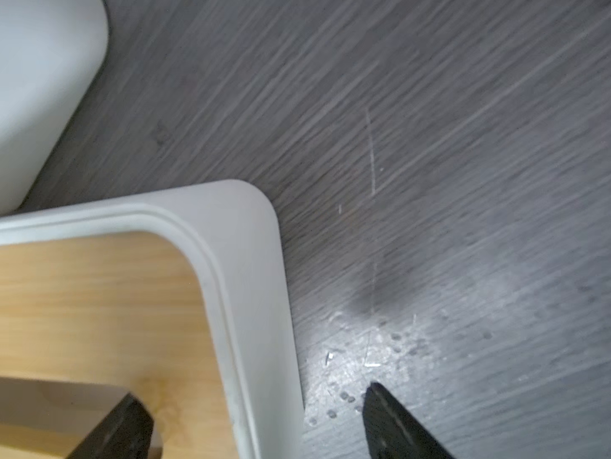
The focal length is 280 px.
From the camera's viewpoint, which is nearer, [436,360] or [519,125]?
[519,125]

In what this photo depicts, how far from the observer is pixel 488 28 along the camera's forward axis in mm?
92

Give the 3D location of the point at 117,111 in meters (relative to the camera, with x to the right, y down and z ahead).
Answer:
(-0.081, -0.047, 0.111)

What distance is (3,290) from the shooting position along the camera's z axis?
0.229 ft

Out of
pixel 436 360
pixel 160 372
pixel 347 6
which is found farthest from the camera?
pixel 436 360

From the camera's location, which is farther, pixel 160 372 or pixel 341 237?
pixel 341 237

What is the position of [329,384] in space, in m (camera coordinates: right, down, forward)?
(0.010, 0.065, 0.129)

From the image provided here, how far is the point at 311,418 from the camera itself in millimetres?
135

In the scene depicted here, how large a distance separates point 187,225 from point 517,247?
10.6 cm

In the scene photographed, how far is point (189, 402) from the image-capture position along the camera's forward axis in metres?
0.069

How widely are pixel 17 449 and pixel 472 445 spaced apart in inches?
7.01

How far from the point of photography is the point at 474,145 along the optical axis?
0.100 m

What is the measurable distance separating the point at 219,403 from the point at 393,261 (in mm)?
75

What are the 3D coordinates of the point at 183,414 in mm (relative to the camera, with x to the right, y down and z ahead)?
(-33, 46, 71)

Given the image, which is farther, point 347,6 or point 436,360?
point 436,360

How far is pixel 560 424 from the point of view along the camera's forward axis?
118 millimetres

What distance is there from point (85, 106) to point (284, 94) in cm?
9.0

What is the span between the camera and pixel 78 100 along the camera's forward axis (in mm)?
109

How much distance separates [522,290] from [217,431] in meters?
0.107

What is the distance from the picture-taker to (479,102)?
0.318 feet

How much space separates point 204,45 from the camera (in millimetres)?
102

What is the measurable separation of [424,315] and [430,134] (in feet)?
0.201

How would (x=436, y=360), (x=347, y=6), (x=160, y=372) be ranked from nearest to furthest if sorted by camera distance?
(x=160, y=372) → (x=347, y=6) → (x=436, y=360)
